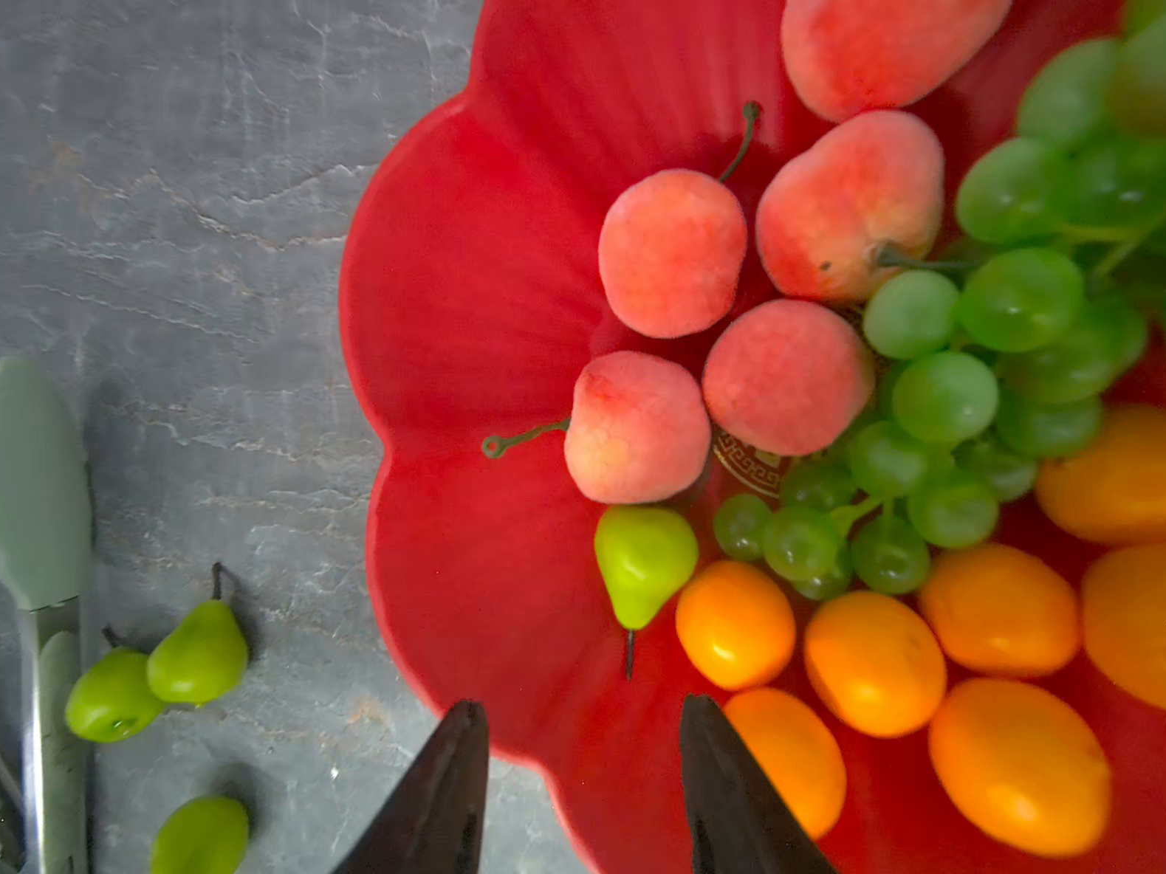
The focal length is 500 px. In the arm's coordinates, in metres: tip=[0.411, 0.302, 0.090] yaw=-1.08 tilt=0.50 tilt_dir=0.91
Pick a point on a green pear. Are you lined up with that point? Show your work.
Green pear: at (199, 656)
Spot straight below the gripper: (624, 625)
Offset right in the picture: about -0.159 m
Offset up in the picture: about -0.025 m
Picture right, in the arm's axes = (cos(yaw), sin(yaw)) = (cos(-1.08), sin(-1.08)) = (0.471, -0.882)
Picture up, in the arm's axes = (-sin(yaw), cos(yaw)) = (0.882, 0.471)
Move = offset right * picture right + offset up * picture up = -0.159 * (0.471, -0.882) + (-0.025) * (0.882, 0.471) = (-0.097, 0.128) m
Goal = tip + move = (0.411, 0.302) + (-0.097, 0.128) = (0.314, 0.430) m
Length of the move = sqrt((-0.097)^2 + 0.128^2) = 0.161 m
Lined up (within 0.02 m)? 0.161 >= 0.02, so no
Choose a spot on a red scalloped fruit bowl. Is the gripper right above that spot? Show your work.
Red scalloped fruit bowl: at (608, 90)
Spot straight below the gripper: (624, 625)
Offset right in the picture: about -0.005 m
Offset up in the picture: about 0.142 m
Picture right, in the arm's axes = (cos(yaw), sin(yaw)) = (cos(-1.08), sin(-1.08)) = (0.471, -0.882)
Picture up, in the arm's axes = (-sin(yaw), cos(yaw)) = (0.882, 0.471)
Move = offset right * picture right + offset up * picture up = -0.005 * (0.471, -0.882) + 0.142 * (0.882, 0.471) = (0.123, 0.071) m
Goal = tip + move = (0.411, 0.302) + (0.123, 0.071) = (0.534, 0.373) m
Length of the move = sqrt(0.123^2 + 0.071^2) = 0.142 m
Lined up (within 0.02 m)? 0.142 >= 0.02, so no
